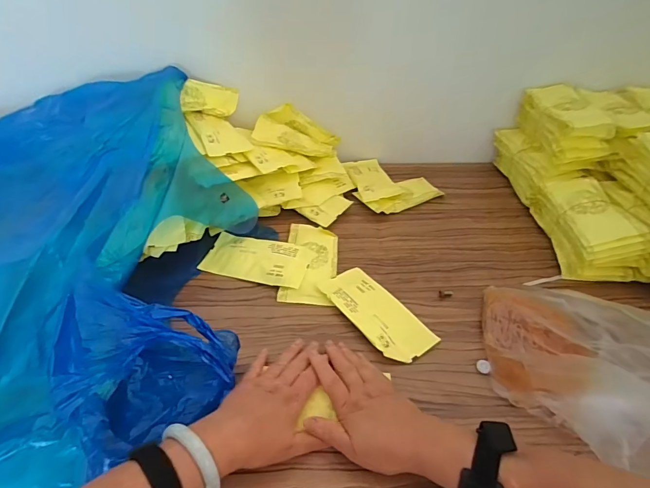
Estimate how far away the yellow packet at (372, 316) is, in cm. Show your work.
Endpoints: (336, 276), (422, 355)
Physical size ≈ 16.6 cm
Size in pixels = √((422 - 336)² + (355 - 276)²) = 117 px
Focal length ≈ 390 px
Distance from the camera = focal length · physical size / size in pixels = 390 · 16.6 / 117 = 55.3 cm
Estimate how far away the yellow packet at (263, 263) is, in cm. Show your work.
Endpoints: (209, 252), (306, 270)
Physical size ≈ 16.1 cm
Size in pixels = √((306 - 209)² + (270 - 252)²) = 99 px
Distance from the camera = focal length · physical size / size in pixels = 390 · 16.1 / 99 = 63.4 cm
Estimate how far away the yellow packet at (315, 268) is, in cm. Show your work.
Endpoints: (313, 226), (303, 304)
Physical size ≈ 12.8 cm
Size in pixels = √((313 - 303)² + (304 - 226)²) = 79 px
Distance from the camera = focal length · physical size / size in pixels = 390 · 12.8 / 79 = 63.2 cm
